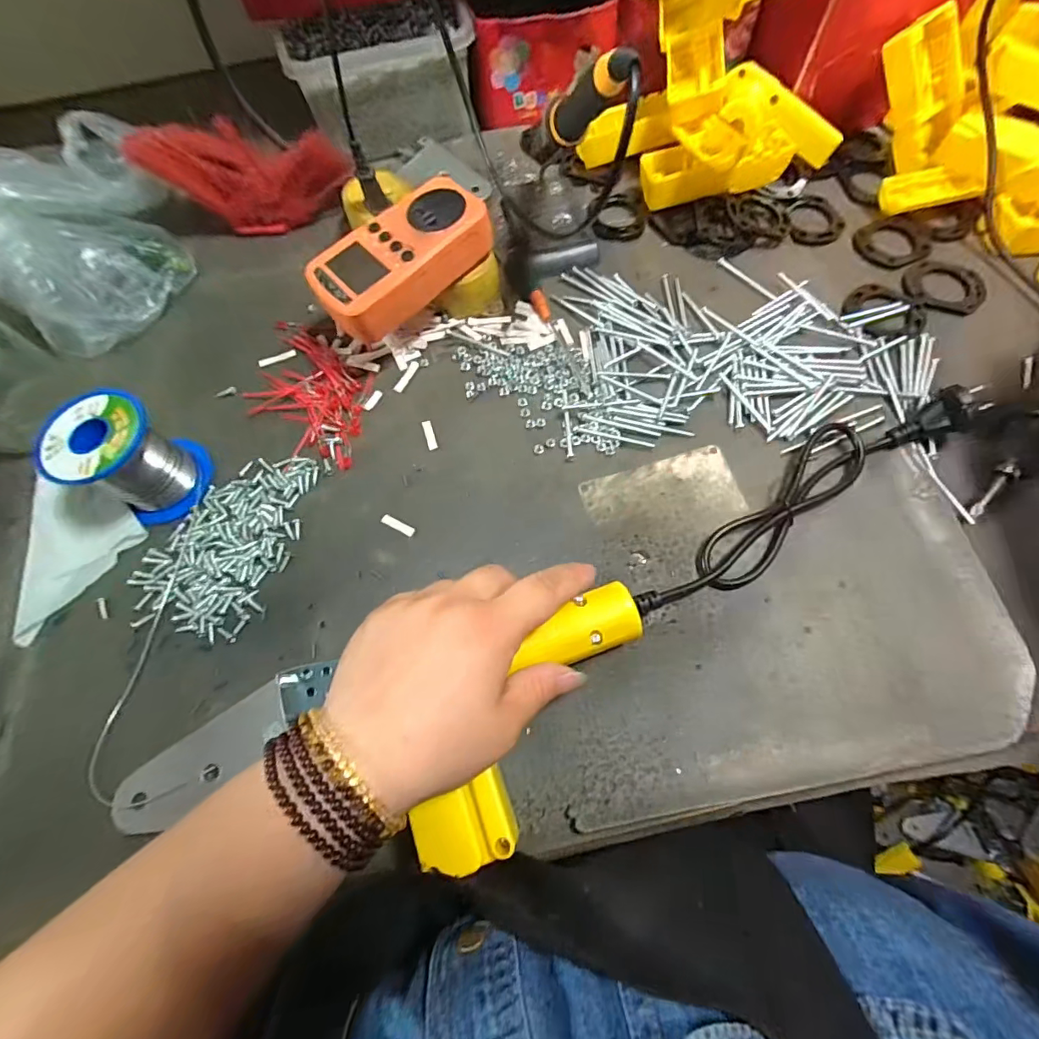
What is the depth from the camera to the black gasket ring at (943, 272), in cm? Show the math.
Edge pixels: (900, 278), (986, 297)
Actual span across the view: about 6.9 cm
Span in the image = sqrt((986 - 900)^2 + (297 - 278)^2) = 88 px
Focal length: about 490 px
Distance = focal length * actual span / span in the image = 490 * 6.9 / 88 = 38.4 cm
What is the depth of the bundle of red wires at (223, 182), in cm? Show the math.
Edge pixels: (122, 146), (347, 180)
Actual span across the view: about 19.6 cm
Span in the image = sqrt((347 - 122)^2 + (180 - 146)^2) = 228 px
Distance = focal length * actual span / span in the image = 490 * 19.6 / 228 = 42.1 cm
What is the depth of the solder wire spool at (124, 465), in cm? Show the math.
Edge pixels: (49, 418), (209, 491)
Actual span across the view: about 11.3 cm
Span in the image = sqrt((209 - 49)^2 + (491 - 418)^2) = 176 px
Distance = focal length * actual span / span in the image = 490 * 11.3 / 176 = 31.5 cm
